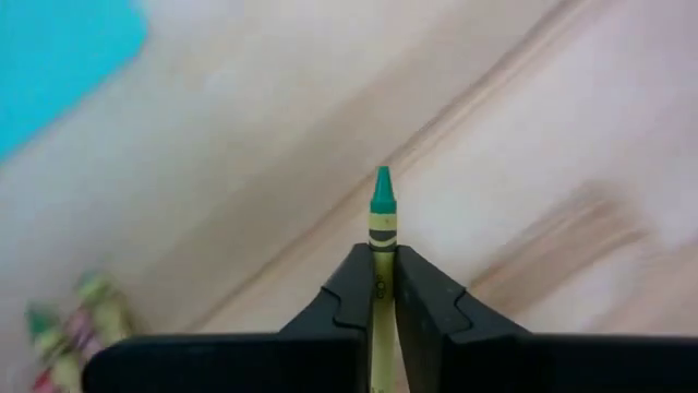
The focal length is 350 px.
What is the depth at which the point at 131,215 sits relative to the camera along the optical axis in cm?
14.4

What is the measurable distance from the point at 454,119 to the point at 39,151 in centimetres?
17.3

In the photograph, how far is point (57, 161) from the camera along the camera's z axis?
0.479ft

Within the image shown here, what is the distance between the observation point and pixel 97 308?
0.463ft

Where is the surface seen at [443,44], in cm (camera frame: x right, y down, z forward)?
(3.8, -6.5, 14.6)

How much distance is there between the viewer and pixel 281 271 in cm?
14.1

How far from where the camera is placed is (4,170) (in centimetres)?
14.6

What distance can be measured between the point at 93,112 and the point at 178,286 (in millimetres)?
81

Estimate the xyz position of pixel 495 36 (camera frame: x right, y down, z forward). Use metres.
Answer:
(0.060, -0.068, 0.146)

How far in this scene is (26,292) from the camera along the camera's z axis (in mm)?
143

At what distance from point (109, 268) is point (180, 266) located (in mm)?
30

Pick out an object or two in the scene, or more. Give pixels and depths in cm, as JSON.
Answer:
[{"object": "green crayon", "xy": [381, 207], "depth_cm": 10.0}]

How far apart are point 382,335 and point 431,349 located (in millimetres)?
33

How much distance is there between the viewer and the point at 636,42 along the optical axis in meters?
0.14

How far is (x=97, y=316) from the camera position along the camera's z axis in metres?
0.14
